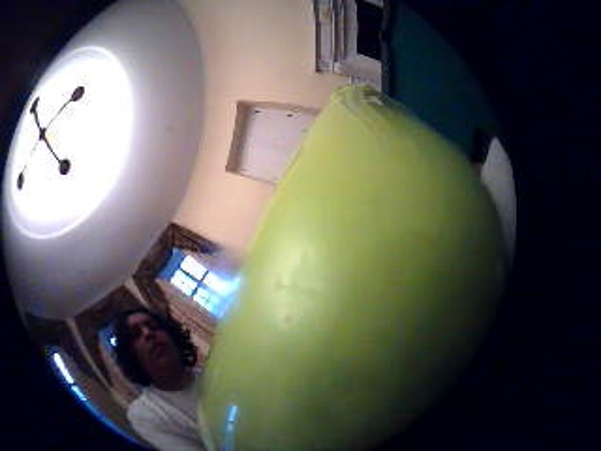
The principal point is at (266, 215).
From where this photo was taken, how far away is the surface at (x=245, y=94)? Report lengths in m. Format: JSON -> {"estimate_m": 2.14}
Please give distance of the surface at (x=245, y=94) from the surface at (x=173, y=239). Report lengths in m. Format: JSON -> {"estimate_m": 3.09}
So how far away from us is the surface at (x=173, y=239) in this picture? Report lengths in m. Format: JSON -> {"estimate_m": 2.58}
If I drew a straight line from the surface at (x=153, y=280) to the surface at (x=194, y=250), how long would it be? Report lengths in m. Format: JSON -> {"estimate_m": 1.05}
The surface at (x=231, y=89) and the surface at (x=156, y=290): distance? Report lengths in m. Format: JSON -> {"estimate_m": 4.01}
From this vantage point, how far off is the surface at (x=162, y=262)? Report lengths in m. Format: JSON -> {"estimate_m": 2.31}
